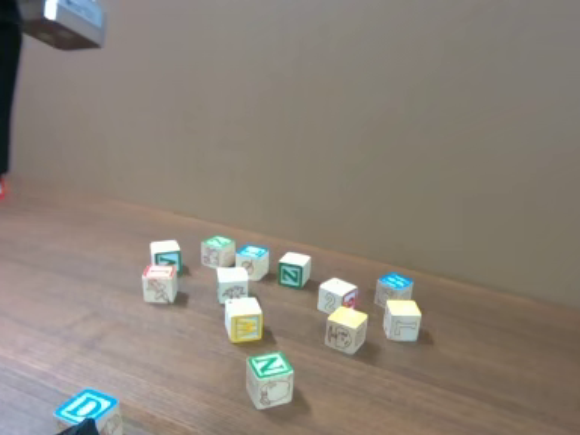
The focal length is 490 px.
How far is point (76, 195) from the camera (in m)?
0.803
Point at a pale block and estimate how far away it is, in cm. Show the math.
Position in the image: (337, 292)
Opposite edges: (319, 296), (357, 296)
Apparent size = 357 - 319 = 38 px
True size: about 4.0 cm
Depth = focal length * true size / apparent size = 490 * 4.0 / 38 = 51.6 cm
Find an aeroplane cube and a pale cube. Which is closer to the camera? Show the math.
Aeroplane cube: at (271, 372), depth: about 37.3 cm
Pale cube: at (243, 311), depth: about 45.2 cm
Depths: 37.3 < 45.2
Closer: aeroplane cube
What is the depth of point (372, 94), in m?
0.591
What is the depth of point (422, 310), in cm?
54.9
